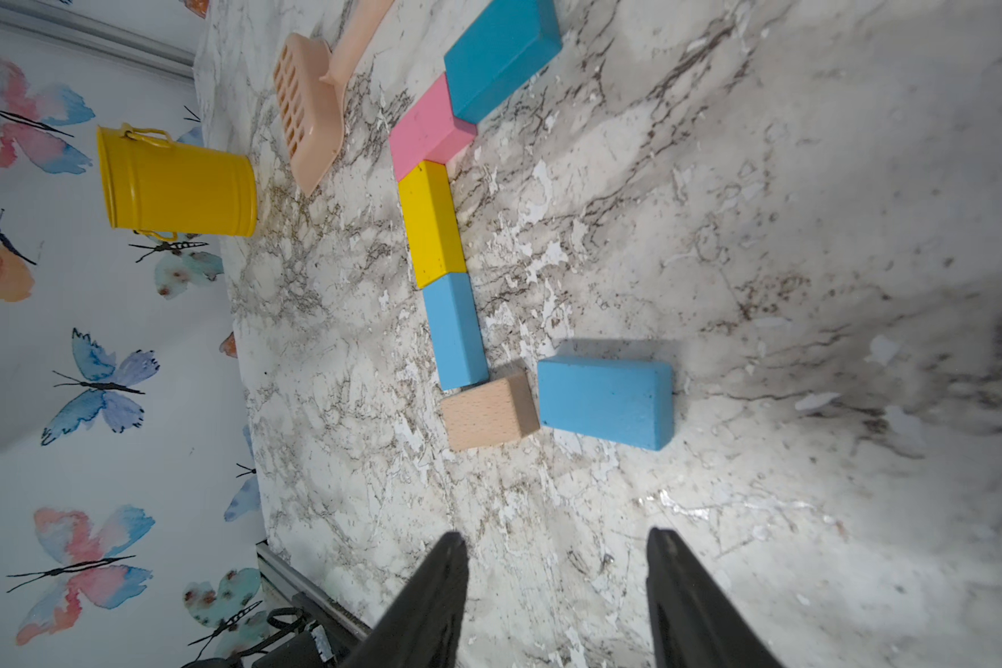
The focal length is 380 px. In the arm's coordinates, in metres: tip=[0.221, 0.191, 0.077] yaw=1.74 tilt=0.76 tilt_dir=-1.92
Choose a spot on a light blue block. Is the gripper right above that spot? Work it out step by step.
Light blue block: pixel (453, 329)
Going straight down, the gripper lands at: (669, 458)
Gap right in the picture ≈ -0.117 m
Gap up in the picture ≈ 0.041 m
Picture right, in the arm's axes = (cos(yaw), sin(yaw)) = (cos(1.74), sin(1.74)) = (-0.168, 0.986)
Picture up, in the arm's axes = (-sin(yaw), cos(yaw)) = (-0.986, -0.168)
Move = gap right × picture right + gap up × picture up = -0.117 × (-0.168, 0.986) + 0.041 × (-0.986, -0.168) = (-0.021, -0.122) m
Goal = tip + move = (0.221, 0.191) + (-0.021, -0.122) = (0.200, 0.069) m
Distance to move = √((-0.021)² + (-0.122)²) = 0.124 m
Lined up (within 0.02 m)? 0.124 ≥ 0.02, so no
